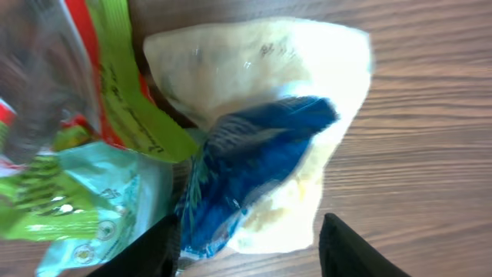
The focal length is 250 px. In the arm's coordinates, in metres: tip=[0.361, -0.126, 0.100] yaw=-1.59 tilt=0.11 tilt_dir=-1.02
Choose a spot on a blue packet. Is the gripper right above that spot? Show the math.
Blue packet: pixel (247, 158)
Spot straight below the gripper: (243, 219)
Offset right in the picture ≈ 0.002 m
Offset up in the picture ≈ 0.026 m
Picture right, in the arm's axes = (cos(yaw), sin(yaw)) = (cos(-1.59), sin(-1.59)) = (-0.019, -1.000)
Picture up, in the arm's axes = (-sin(yaw), cos(yaw)) = (1.000, -0.019)
Move = offset right · picture right + offset up · picture up = 0.002 · (-0.019, -1.000) + 0.026 · (1.000, -0.019) = (0.026, -0.002) m
Target = tip + move = (0.361, -0.126) + (0.026, -0.002) = (0.387, -0.128) m
Length of the move = √(0.026² + (-0.002)²) = 0.026 m
Lined up (within 0.02 m)? 0.026 ≥ 0.02, so no
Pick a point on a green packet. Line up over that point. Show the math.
Green packet: pixel (141, 130)
Spot straight below the gripper: (243, 219)
Offset right in the picture ≈ -0.043 m
Offset up in the picture ≈ 0.030 m
Picture right, in the arm's axes = (cos(yaw), sin(yaw)) = (cos(-1.59), sin(-1.59)) = (-0.019, -1.000)
Picture up, in the arm's axes = (-sin(yaw), cos(yaw)) = (1.000, -0.019)
Move = offset right · picture right + offset up · picture up = -0.043 · (-0.019, -1.000) + 0.030 · (1.000, -0.019) = (0.031, 0.042) m
Target = tip + move = (0.361, -0.126) + (0.031, 0.042) = (0.392, -0.084) m
Length of the move = √(0.031² + 0.042²) = 0.052 m
Already lined up (within 0.02 m)? 0.052 ≥ 0.02, so no
